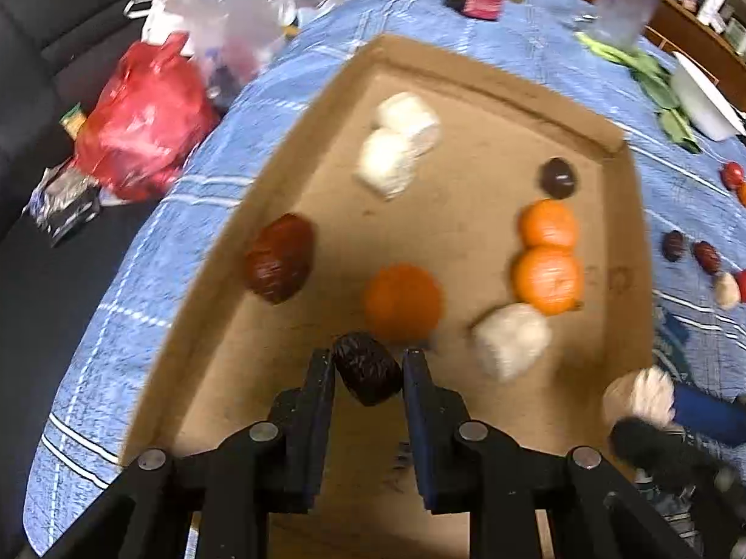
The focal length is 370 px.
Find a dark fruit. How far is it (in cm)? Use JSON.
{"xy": [371, 374], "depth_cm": 11.2}
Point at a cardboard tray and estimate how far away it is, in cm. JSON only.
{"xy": [233, 350], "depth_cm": 15.6}
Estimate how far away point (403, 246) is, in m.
0.190
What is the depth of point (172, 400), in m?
0.127
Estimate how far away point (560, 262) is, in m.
0.162
